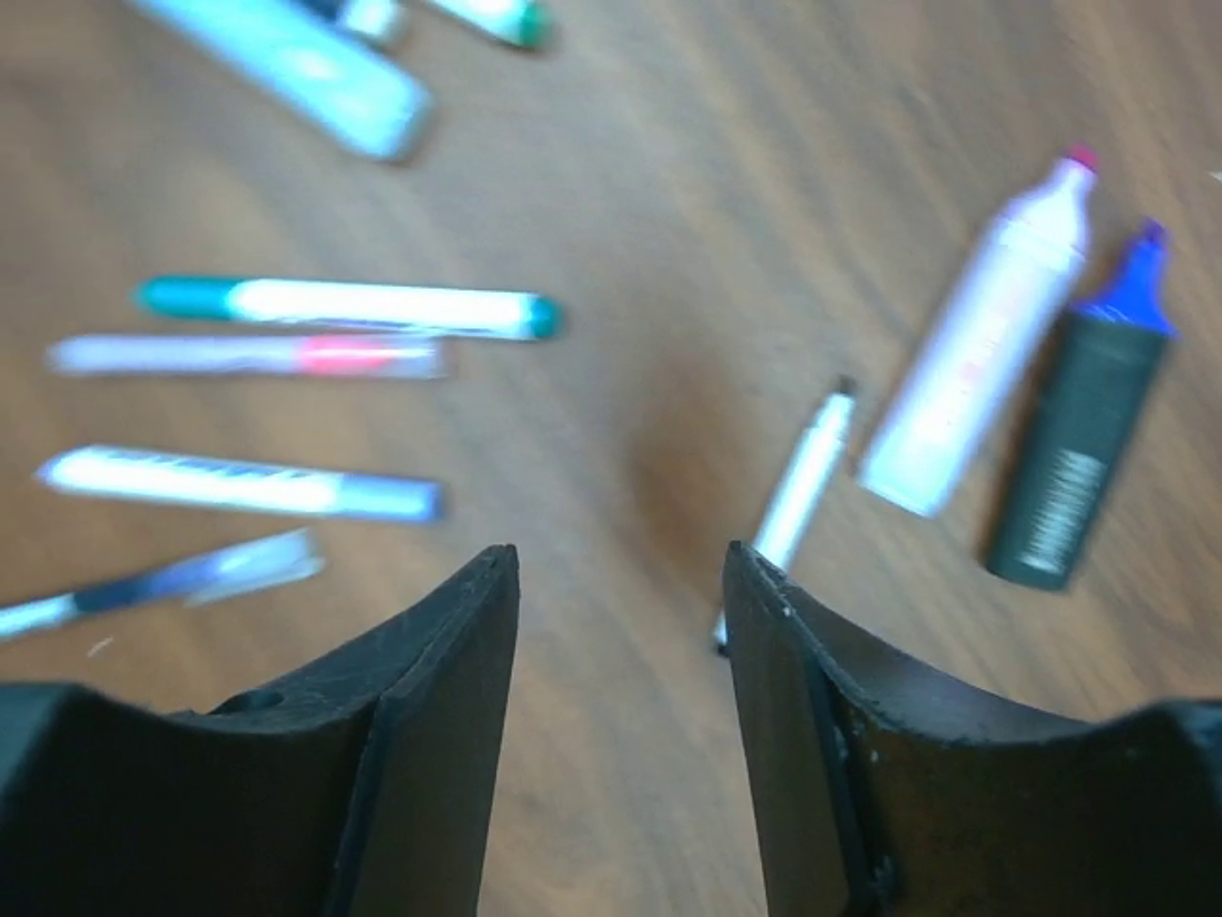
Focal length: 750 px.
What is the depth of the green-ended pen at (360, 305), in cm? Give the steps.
Physical size ~ 12.7 cm
Opposite edges: (136, 292), (559, 318)
Size in pixels = sqrt((559 - 136)**2 + (318 - 292)**2) = 424 px
Depth = focal length * physical size / size in pixels = 750 * 12.7 / 424 = 22.5 cm
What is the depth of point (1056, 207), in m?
0.191
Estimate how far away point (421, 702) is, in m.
0.081
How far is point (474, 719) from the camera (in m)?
0.107
